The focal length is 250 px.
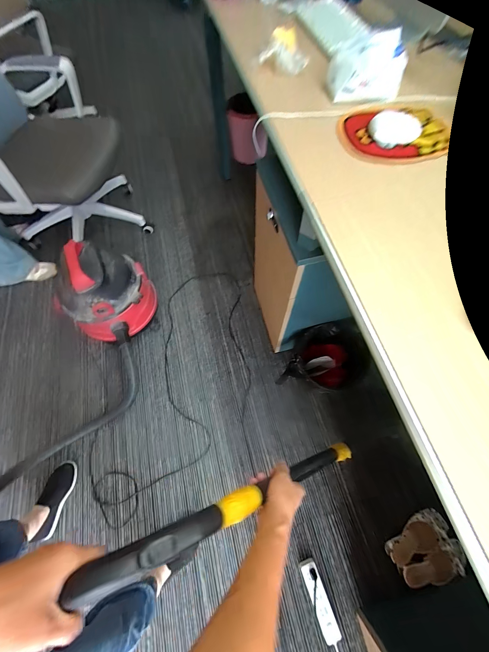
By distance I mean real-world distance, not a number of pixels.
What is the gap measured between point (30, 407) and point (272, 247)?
1236 millimetres

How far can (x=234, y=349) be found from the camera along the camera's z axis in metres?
1.177

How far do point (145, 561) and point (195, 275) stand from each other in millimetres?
1203

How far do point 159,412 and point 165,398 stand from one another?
6.0cm

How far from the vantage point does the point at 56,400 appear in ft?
3.626

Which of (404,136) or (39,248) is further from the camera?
(39,248)

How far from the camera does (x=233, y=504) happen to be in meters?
0.360

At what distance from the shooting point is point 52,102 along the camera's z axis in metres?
1.469

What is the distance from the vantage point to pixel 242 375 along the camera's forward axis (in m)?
1.126

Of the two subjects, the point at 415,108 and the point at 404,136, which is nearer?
the point at 404,136

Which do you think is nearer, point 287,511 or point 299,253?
point 287,511

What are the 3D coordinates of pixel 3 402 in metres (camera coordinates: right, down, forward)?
(-1.059, 0.336, 1.119)

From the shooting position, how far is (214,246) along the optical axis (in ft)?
4.695

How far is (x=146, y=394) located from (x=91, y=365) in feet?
0.965

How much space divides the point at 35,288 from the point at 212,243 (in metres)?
0.969

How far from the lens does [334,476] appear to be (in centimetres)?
95.0

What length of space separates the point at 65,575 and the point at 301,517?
872 millimetres

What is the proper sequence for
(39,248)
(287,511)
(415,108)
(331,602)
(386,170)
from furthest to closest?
(39,248) > (331,602) > (415,108) > (386,170) > (287,511)

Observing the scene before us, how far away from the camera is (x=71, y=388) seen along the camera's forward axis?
3.672 ft

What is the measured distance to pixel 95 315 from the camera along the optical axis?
3.015 ft

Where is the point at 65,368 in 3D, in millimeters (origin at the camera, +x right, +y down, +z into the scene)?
(-813, 192, 1160)

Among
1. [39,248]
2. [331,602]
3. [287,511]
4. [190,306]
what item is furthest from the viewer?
[39,248]

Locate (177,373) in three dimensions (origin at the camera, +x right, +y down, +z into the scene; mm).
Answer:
(-298, 210, 1130)
